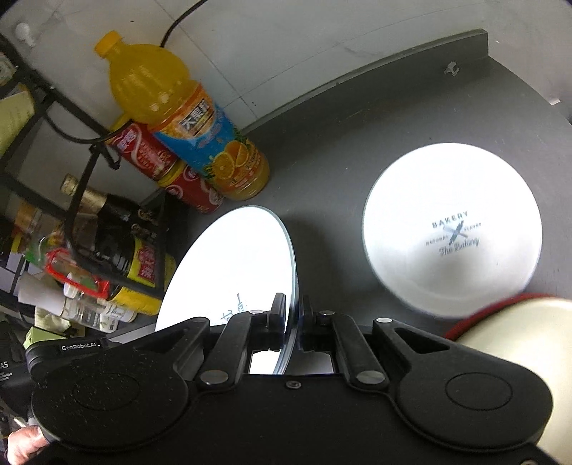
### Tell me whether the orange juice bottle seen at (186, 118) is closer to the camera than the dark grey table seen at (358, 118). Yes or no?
yes

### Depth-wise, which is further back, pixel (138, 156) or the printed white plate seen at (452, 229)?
pixel (138, 156)

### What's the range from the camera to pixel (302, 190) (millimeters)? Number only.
328

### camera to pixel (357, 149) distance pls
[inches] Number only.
12.4

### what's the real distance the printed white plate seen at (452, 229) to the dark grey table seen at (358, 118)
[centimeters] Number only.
20.6

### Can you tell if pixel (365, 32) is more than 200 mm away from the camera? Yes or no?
yes

